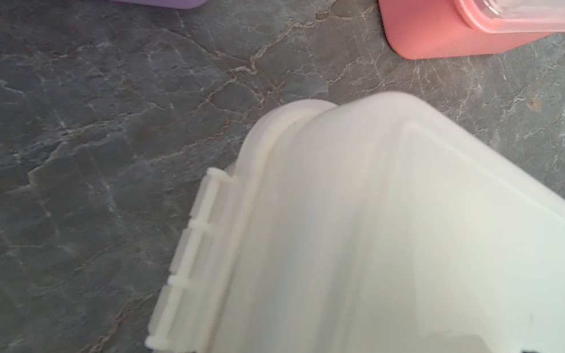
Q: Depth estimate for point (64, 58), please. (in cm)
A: Approximately 17.6 centimetres.
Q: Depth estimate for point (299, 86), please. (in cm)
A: Approximately 22.0 centimetres.
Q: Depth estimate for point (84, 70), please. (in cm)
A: Approximately 17.9 centimetres.
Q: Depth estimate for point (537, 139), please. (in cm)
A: Approximately 31.7 centimetres.
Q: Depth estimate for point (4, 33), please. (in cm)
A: Approximately 16.9 centimetres.
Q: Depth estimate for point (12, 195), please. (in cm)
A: Approximately 16.6 centimetres.
